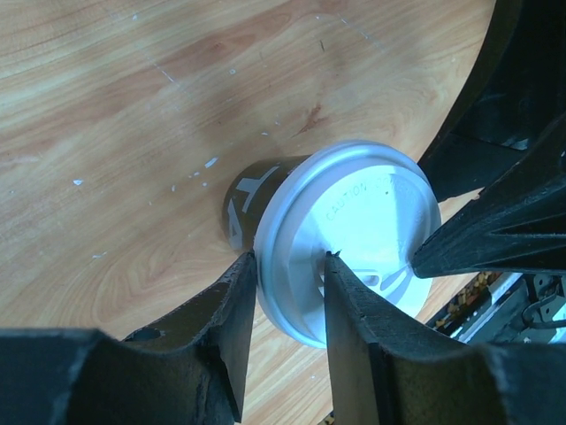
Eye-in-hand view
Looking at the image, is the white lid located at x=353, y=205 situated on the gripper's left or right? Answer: right
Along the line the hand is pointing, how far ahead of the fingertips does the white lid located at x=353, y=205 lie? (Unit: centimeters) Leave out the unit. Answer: 1.4
